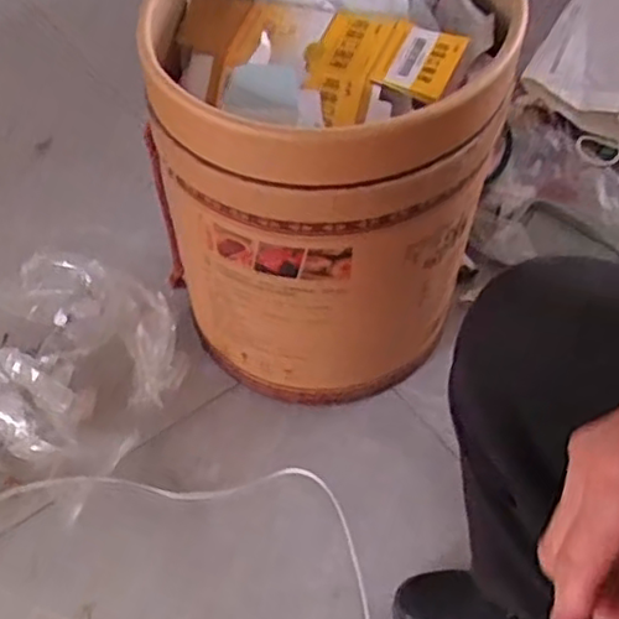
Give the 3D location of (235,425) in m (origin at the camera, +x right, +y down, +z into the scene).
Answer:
(-0.084, 0.130, 0.874)

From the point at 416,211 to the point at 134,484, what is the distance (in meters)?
0.425

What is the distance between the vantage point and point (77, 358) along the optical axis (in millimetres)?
876

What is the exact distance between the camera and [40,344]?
0.937m

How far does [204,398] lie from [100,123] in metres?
0.547

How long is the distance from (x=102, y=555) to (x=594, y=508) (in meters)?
0.613

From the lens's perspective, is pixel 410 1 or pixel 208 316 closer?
pixel 410 1

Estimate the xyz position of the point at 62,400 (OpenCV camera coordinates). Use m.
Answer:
(-0.265, 0.098, 0.817)

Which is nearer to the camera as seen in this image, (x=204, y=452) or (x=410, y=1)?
(x=410, y=1)

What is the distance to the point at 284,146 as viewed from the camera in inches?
22.72

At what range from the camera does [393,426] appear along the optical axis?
89.6 centimetres

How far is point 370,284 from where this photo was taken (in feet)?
2.368

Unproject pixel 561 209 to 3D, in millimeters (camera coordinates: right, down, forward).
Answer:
(320, -127, 1056)

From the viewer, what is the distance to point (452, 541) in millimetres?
809

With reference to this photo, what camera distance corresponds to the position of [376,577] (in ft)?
2.602

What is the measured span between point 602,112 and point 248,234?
680mm

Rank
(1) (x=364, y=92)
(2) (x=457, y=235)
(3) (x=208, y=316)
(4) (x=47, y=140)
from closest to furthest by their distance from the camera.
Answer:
(1) (x=364, y=92)
(2) (x=457, y=235)
(3) (x=208, y=316)
(4) (x=47, y=140)

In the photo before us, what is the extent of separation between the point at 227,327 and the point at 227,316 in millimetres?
23

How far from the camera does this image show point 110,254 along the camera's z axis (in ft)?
3.281

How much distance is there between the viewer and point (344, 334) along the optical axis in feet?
2.566

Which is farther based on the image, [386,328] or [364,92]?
[386,328]

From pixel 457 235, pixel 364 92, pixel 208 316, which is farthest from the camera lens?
pixel 208 316

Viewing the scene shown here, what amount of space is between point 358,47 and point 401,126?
122 millimetres
